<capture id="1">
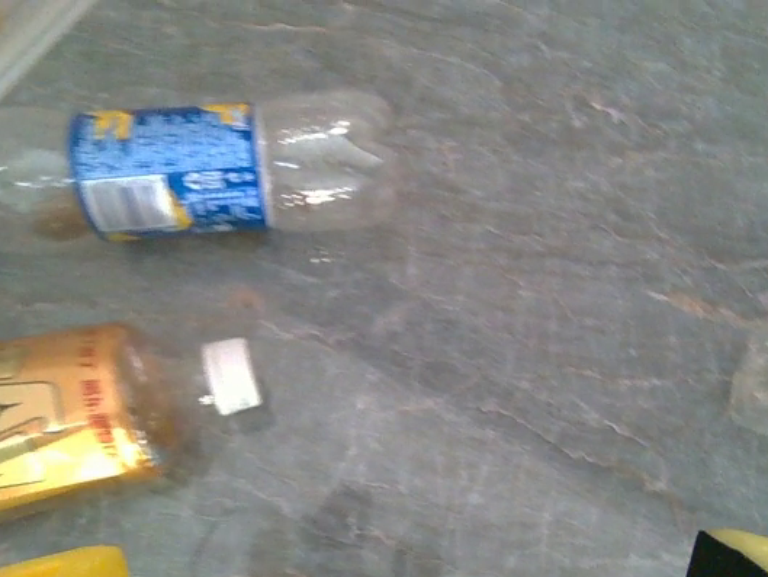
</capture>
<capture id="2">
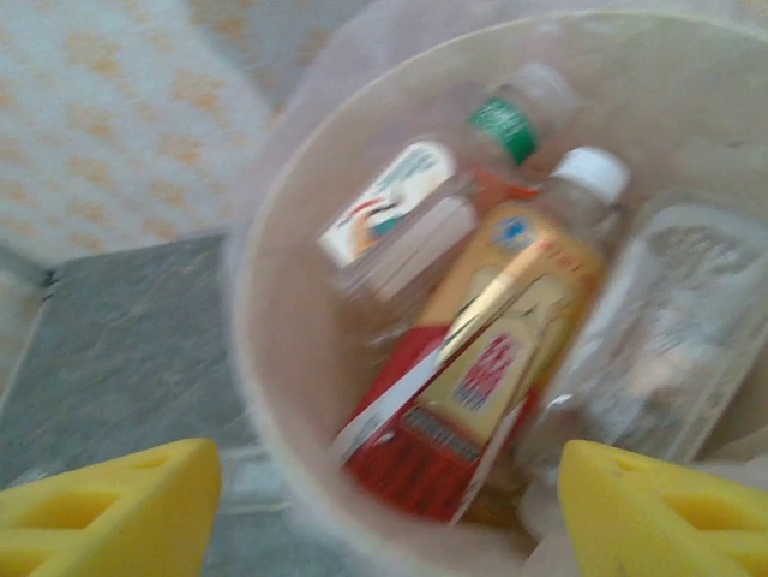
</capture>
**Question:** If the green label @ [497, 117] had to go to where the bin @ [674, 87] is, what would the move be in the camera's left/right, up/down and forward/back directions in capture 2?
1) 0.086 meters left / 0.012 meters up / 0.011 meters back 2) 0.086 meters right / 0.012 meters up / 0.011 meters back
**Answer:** 2)

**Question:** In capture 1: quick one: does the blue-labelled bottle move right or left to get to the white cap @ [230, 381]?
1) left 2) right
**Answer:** 2)

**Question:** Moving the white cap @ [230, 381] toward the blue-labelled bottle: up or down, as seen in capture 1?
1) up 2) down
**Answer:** 1)

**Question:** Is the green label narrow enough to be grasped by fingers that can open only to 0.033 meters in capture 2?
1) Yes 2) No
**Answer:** 1)

